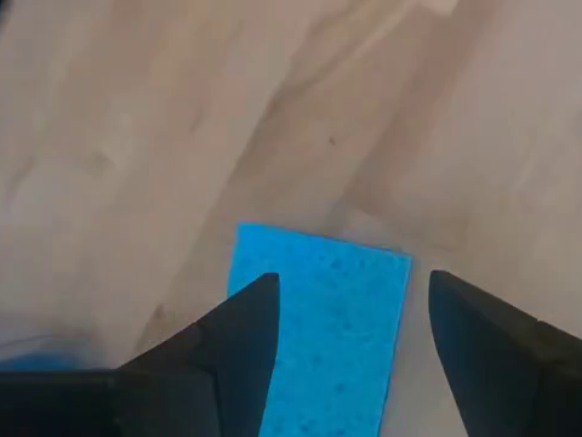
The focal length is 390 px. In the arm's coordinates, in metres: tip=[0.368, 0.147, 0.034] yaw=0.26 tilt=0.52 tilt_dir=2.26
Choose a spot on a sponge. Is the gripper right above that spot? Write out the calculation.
Sponge: at (321, 328)
Spot straight below the gripper: (368, 282)
Error right in the picture: about -0.016 m
Error up in the picture: about -0.015 m
Picture right, in the arm's axes = (cos(yaw), sin(yaw)) = (cos(0.26), sin(0.26)) = (0.966, 0.257)
Picture up, in the arm's axes = (-sin(yaw), cos(yaw)) = (-0.257, 0.966)
Move = error right * picture right + error up * picture up = -0.016 * (0.966, 0.257) + (-0.015) * (-0.257, 0.966) = (-0.012, -0.019) m
New position = tip + move = (0.368, 0.147) + (-0.012, -0.019) = (0.356, 0.128) m
Distance to move = sqrt((-0.012)^2 + (-0.019)^2) = 0.022 m
Lined up (within 0.02 m)? 0.022 >= 0.02, so no
